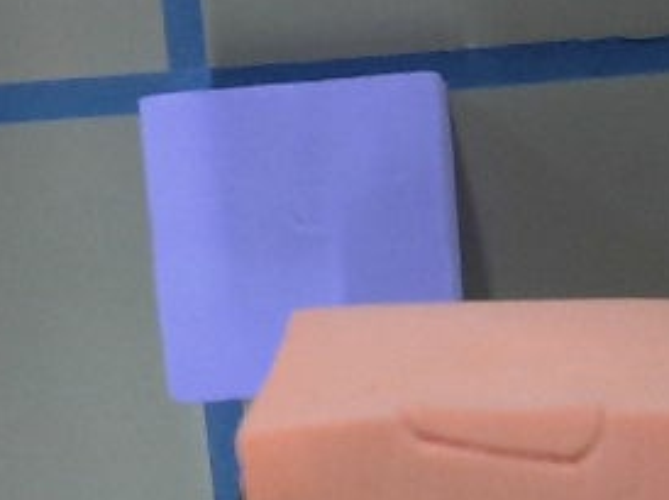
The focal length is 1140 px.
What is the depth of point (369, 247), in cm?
22.3
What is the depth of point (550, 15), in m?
0.276
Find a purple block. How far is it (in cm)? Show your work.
Position in the image: (299, 193)
Opposite edges: (155, 251), (454, 224)
Size in the image = √((454 - 155)² + (251 - 224)²) = 300 px
Real size ≈ 6.0 cm
Depth = focal length · real size / size in the image = 1140 · 6.0 / 300 = 22.8 cm
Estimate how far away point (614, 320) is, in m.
0.166
